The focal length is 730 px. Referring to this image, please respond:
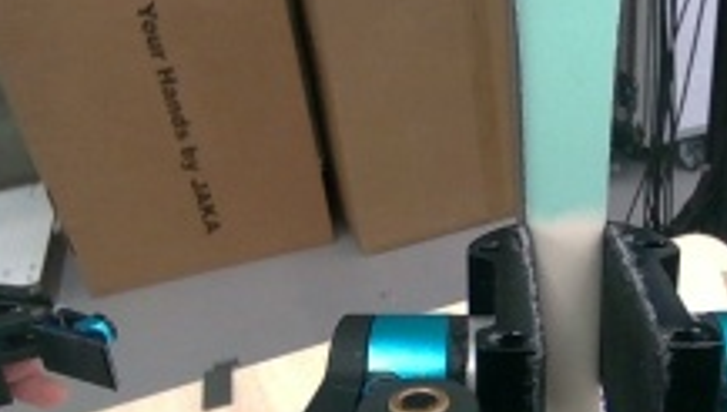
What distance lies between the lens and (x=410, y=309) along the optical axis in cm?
171.0

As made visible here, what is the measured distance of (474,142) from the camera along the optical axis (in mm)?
1913

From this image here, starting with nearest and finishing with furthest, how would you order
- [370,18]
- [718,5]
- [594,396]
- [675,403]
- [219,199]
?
[675,403]
[594,396]
[718,5]
[370,18]
[219,199]

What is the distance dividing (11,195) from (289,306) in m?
1.161

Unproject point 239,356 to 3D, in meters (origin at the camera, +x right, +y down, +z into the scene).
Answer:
(-0.266, 0.335, 1.654)

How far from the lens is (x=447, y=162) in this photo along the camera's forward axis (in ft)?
6.291

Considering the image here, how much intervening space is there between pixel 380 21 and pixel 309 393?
4.352 feet

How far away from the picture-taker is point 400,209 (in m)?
1.945

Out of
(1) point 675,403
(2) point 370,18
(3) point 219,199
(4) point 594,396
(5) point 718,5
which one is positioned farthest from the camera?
(3) point 219,199

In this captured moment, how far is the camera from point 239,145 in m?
1.892

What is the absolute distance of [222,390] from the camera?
1.816 ft

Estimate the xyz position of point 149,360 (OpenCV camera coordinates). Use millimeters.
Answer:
(-467, 347, 1703)

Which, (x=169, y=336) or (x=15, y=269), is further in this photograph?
(x=15, y=269)

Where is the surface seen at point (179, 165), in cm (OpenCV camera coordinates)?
(-43.4, -9.3, 187.8)

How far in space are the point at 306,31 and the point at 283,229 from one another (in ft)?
1.714

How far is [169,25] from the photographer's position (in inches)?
68.42

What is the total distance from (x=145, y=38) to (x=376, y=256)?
2.444 feet

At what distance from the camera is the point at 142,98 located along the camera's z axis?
1.793 meters

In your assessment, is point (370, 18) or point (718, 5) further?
point (370, 18)

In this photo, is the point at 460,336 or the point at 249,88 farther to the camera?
the point at 249,88

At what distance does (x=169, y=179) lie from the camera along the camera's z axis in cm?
188.8

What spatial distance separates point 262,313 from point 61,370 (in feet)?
4.887

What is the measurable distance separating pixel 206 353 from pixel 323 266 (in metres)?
0.397
